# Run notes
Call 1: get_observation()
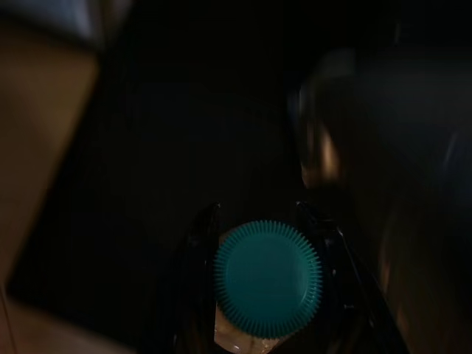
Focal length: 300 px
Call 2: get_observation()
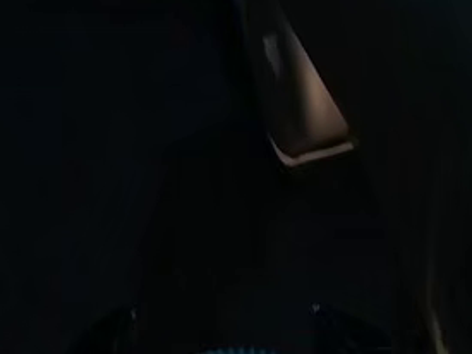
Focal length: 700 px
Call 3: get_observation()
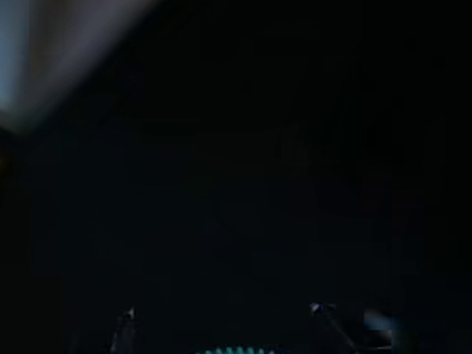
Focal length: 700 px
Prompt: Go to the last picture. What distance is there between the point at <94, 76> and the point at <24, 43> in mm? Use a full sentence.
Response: The direct distance between the point at <94, 76> and the point at <24, 43> works out to 78 mm.

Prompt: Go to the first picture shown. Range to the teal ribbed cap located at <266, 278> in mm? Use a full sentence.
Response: The distance from the camera to the teal ribbed cap located at <266, 278> comes out to 76 mm.

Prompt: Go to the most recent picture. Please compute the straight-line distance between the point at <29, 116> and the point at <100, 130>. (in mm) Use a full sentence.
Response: The vector from the point at <29, 116> to the point at <100, 130> has a length of 68 mm.

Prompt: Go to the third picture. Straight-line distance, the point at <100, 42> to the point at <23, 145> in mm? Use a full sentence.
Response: The segment joining the point at <100, 42> and the point at <23, 145> has a length of 120 mm.

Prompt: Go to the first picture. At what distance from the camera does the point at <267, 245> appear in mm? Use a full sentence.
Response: The photo places the point at <267, 245> at a depth of 80 mm.

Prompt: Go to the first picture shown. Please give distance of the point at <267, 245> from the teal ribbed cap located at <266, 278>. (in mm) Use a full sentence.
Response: Taking depth into account, the point at <267, 245> and the teal ribbed cap located at <266, 278> are 9 mm apart.

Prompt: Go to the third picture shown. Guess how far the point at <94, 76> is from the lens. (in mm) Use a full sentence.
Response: The point at <94, 76> sits 655 mm from the camera.

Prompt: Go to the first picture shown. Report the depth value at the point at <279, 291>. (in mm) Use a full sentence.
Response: Along the camera's viewing axis, the point at <279, 291> is 75 mm out.

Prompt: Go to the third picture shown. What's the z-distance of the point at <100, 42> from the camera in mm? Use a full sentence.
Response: Seen from the camera, the point at <100, 42> lies at a depth of 658 mm.

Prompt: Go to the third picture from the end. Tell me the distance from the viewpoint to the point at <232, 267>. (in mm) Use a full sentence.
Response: The point at <232, 267> appears at a camera distance of 78 mm.

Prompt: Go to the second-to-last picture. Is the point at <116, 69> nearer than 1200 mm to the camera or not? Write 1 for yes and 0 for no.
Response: 1

